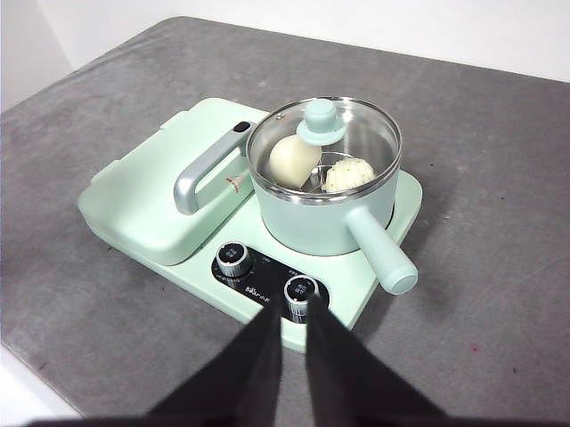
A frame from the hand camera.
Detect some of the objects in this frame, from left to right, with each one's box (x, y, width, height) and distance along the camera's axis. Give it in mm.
mint green electric cooker: [78, 98, 344, 253], 435 mm
mint green cooking pot: [246, 97, 172, 197], 381 mm

